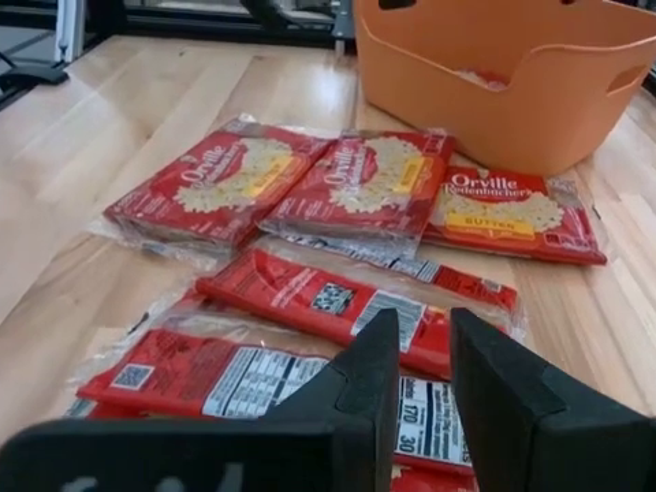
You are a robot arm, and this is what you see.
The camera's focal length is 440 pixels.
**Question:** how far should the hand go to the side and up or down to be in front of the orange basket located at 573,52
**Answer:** Right 118 mm, up 76 mm

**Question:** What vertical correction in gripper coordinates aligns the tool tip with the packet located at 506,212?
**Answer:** Down 35 mm

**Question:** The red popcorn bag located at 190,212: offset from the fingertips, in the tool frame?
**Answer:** Left 142 mm, down 25 mm, forward 187 mm

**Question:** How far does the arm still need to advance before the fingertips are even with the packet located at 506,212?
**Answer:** 222 mm

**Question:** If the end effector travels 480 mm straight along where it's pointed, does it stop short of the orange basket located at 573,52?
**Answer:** No

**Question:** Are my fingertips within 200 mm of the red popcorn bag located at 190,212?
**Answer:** No

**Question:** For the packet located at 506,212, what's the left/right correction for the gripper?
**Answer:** Right 77 mm

